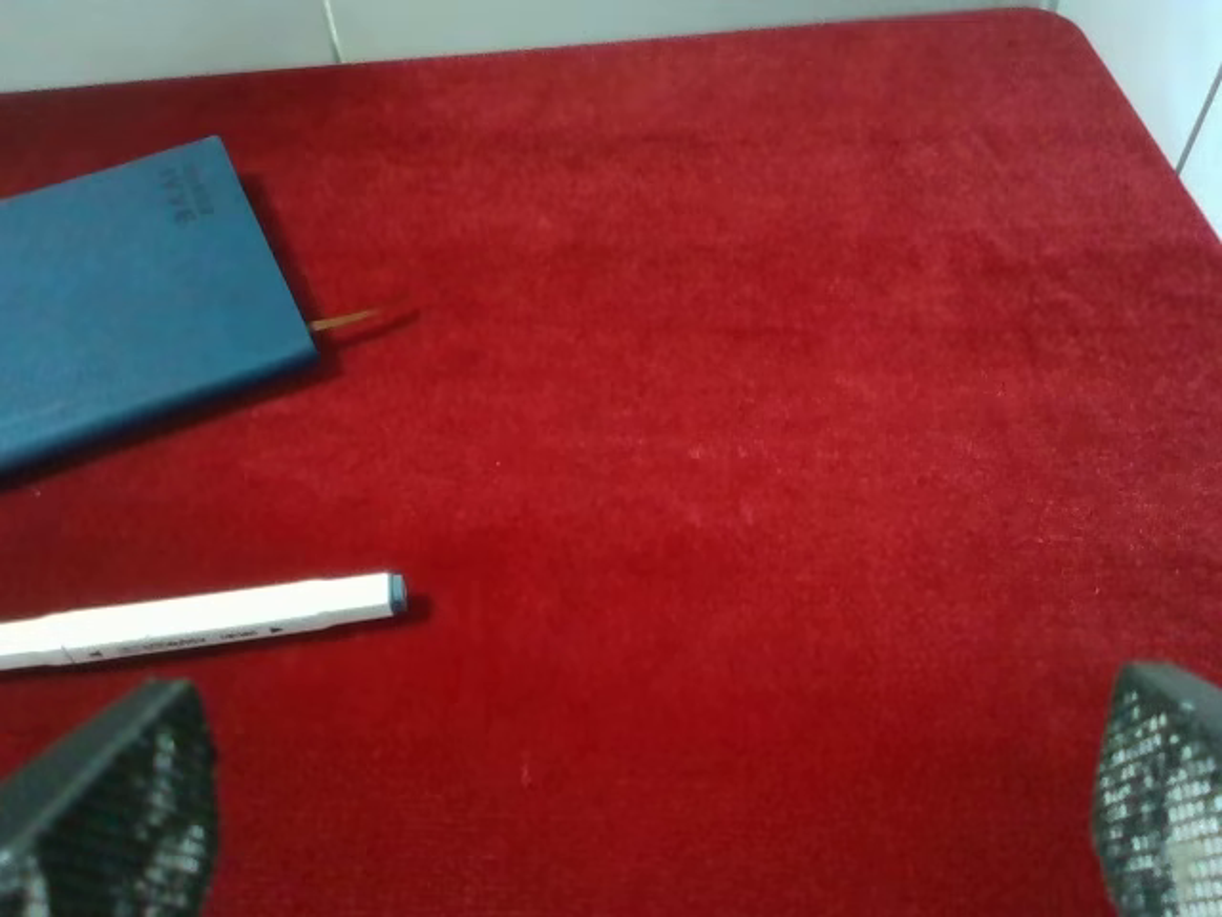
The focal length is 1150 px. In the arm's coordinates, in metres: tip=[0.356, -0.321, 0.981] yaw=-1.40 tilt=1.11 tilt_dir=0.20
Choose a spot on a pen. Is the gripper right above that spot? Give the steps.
Pen: pixel (117, 631)
Going straight down, the gripper lands: below the picture
Offset right in the picture ≈ -0.186 m
Offset up in the picture ≈ 0.167 m
Picture right, in the arm's axes = (cos(yaw), sin(yaw)) = (cos(-1.40), sin(-1.40)) = (0.170, -0.985)
Picture up, in the arm's axes = (-sin(yaw), cos(yaw)) = (0.985, 0.170)
Move = offset right × picture right + offset up × picture up = -0.186 × (0.170, -0.985) + 0.167 × (0.985, 0.170) = (0.133, 0.212) m
New position = tip + move = (0.356, -0.321) + (0.133, 0.212) = (0.489, -0.109) m
Length of the move = √(0.133² + 0.212²) = 0.250 m
Lined up (within 0.02 m)? 0.250 ≥ 0.02, so no
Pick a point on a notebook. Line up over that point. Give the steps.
Notebook: pixel (146, 300)
Going straight down, the gripper lands: below the picture
Offset right in the picture ≈ -0.216 m
Offset up in the picture ≈ 0.332 m
Picture right, in the arm's axes = (cos(yaw), sin(yaw)) = (cos(-1.40), sin(-1.40)) = (0.170, -0.985)
Picture up, in the arm's axes = (-sin(yaw), cos(yaw)) = (0.985, 0.170)
Move = offset right × picture right + offset up × picture up = -0.216 × (0.170, -0.985) + 0.332 × (0.985, 0.170) = (0.290, 0.269) m
New position = tip + move = (0.356, -0.321) + (0.290, 0.269) = (0.646, -0.052) m
Length of the move = √(0.290² + 0.269²) = 0.396 m
Lined up before moving (within 0.02 m)? 0.396 ≥ 0.02, so no
